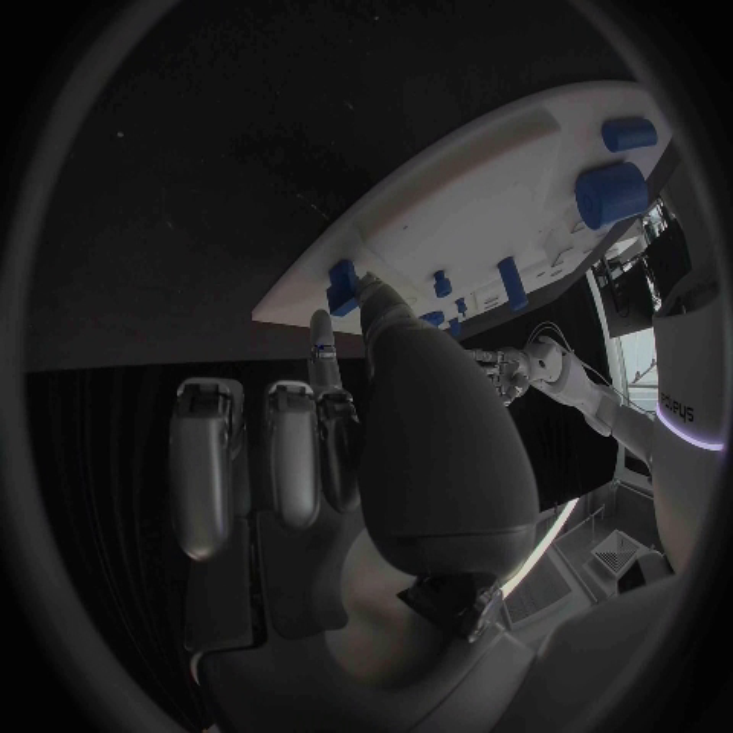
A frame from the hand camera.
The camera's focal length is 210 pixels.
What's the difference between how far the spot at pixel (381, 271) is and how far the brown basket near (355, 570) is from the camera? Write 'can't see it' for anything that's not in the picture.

can't see it

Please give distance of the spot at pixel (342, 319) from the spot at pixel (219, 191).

About 0.163 m.

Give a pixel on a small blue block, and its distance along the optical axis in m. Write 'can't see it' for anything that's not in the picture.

(344, 287), 0.127 m

